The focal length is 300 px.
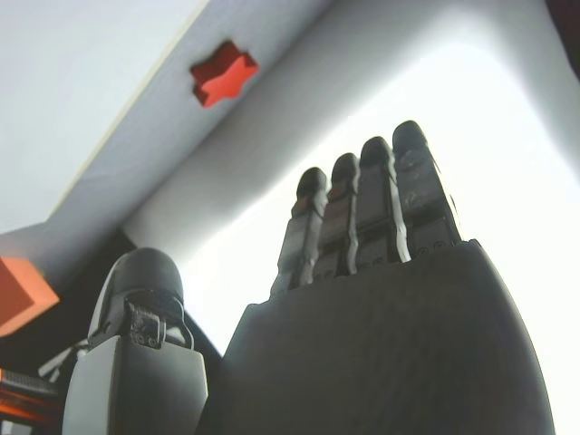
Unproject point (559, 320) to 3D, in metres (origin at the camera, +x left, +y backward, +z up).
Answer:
(-0.291, -0.344, -0.104)

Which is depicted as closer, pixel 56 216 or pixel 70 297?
pixel 56 216

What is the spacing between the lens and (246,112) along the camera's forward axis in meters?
0.353

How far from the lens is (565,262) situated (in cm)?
32.1

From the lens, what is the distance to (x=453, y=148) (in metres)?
0.308

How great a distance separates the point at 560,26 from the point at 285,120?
0.272 m

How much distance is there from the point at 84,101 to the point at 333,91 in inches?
8.83

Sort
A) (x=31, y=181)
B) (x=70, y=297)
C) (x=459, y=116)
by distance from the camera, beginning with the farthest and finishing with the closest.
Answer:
(x=70, y=297), (x=459, y=116), (x=31, y=181)

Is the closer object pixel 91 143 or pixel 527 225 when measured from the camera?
pixel 91 143

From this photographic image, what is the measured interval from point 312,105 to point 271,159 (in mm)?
79

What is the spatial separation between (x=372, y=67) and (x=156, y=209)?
13.57 inches

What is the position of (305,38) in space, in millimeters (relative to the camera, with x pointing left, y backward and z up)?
(5, -308, 200)

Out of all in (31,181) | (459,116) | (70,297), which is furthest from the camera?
(70,297)

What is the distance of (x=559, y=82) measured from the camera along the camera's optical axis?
0.272 m

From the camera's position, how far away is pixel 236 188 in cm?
38.9

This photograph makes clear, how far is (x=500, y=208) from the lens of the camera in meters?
0.318

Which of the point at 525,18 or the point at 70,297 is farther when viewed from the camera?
the point at 70,297

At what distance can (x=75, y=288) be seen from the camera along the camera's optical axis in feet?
1.743

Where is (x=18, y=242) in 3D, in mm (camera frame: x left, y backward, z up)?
(275, -275, -10)

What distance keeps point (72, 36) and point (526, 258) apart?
419 millimetres

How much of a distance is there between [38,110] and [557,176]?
42.2cm

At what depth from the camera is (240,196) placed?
39.1 cm

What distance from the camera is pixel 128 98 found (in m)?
0.206
